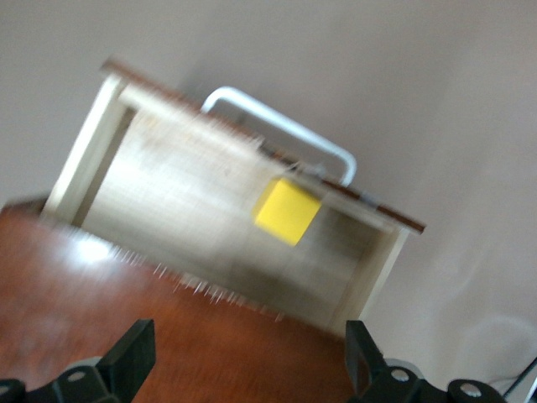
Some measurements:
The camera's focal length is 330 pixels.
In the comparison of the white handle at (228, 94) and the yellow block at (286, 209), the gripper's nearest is the yellow block.
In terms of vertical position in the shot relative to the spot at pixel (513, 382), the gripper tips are further up.
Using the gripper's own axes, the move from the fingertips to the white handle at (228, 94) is 4.9 cm to the left, 19.0 cm up and 30.4 cm forward.
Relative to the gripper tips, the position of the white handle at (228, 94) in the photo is higher.
